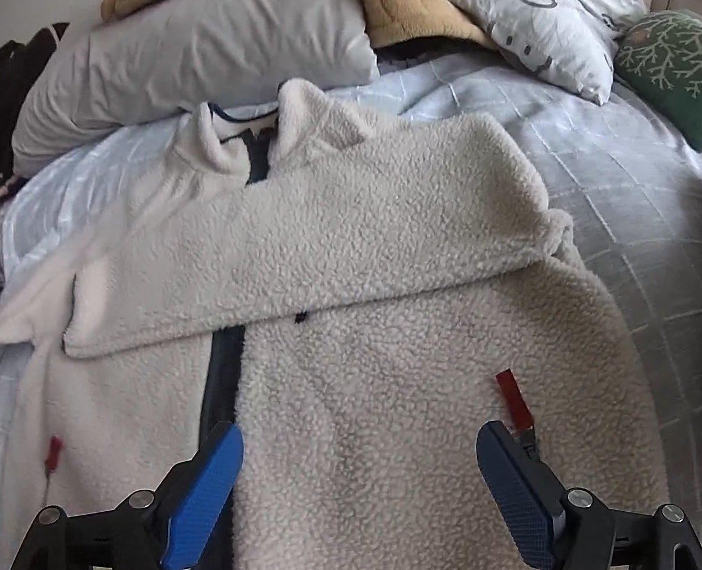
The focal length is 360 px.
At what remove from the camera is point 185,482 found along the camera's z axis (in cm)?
7.4

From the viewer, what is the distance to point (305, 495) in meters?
0.18

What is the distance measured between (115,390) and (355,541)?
0.22 metres

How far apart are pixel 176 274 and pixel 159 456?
0.533 ft

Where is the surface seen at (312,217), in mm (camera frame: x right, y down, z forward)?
(-33, -58, 305)

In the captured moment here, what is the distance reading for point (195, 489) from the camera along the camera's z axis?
73mm

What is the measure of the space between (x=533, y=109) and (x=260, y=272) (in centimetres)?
38.5

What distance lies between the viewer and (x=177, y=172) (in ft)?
1.31

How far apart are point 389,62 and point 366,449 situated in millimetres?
549

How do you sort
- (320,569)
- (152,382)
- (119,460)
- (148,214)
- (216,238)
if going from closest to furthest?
(320,569), (119,460), (152,382), (216,238), (148,214)

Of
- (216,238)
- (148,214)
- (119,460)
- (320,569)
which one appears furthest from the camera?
(148,214)

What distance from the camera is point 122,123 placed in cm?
49.5

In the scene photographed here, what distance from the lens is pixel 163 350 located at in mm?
262

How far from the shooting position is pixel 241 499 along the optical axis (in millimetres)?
183

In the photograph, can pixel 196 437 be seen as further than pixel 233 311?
No

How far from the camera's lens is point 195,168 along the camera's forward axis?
1.287 feet

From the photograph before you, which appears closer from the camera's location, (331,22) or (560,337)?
(560,337)

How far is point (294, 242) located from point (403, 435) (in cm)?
17.4

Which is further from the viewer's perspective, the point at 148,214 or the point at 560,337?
the point at 148,214

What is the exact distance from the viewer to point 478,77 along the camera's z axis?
1.465 ft

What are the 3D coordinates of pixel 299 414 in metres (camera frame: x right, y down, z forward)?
(-0.033, 0.081, 0.214)

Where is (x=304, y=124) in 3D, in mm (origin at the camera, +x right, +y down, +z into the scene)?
(-52, -184, 379)

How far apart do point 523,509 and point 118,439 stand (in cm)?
26.6
